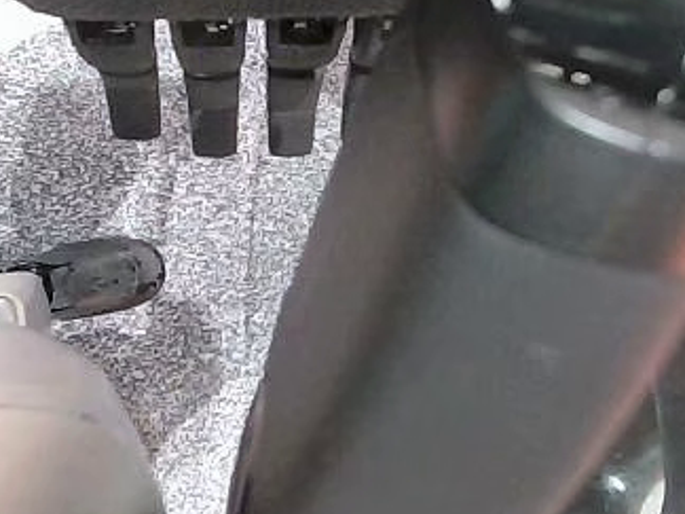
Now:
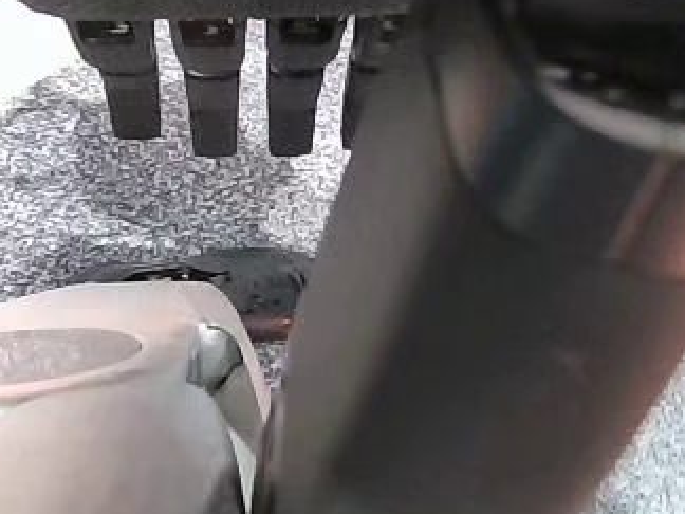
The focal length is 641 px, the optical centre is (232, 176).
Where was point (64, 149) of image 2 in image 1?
out of view
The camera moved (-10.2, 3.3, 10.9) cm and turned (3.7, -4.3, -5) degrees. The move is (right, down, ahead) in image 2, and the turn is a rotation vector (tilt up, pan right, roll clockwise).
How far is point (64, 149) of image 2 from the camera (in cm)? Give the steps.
Same point in image 1: out of view, so can't triangulate
Depth by eye ≈ 45.1 cm
